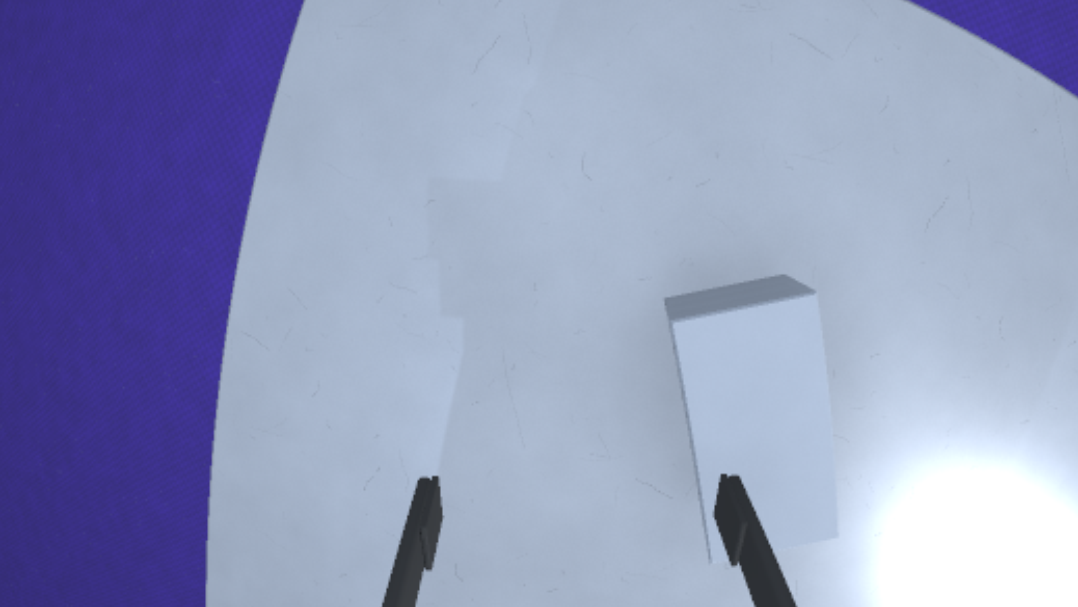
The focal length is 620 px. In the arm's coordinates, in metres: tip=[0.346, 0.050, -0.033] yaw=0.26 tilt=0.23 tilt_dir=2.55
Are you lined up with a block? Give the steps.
Block: at (759, 406)
Spot straight below the gripper: (595, 426)
Gap right in the image ~ 0.047 m
Gap up in the image ~ 0.023 m
Image right, in the arm's axes = (cos(yaw), sin(yaw)) = (cos(0.26), sin(0.26)) = (0.966, 0.257)
Image up, in the arm's axes = (-sin(yaw), cos(yaw)) = (-0.257, 0.966)
Move = gap right * image right + gap up * image up = 0.047 * (0.966, 0.257) + 0.023 * (-0.257, 0.966) = (0.039, 0.034) m
New position = tip + move = (0.346, 0.050) + (0.039, 0.034) = (0.385, 0.084) m
Distance to move = sqrt(0.039**2 + 0.034**2) = 0.052 m
Lined up (within 0.02 m)? 0.052 >= 0.02, so no
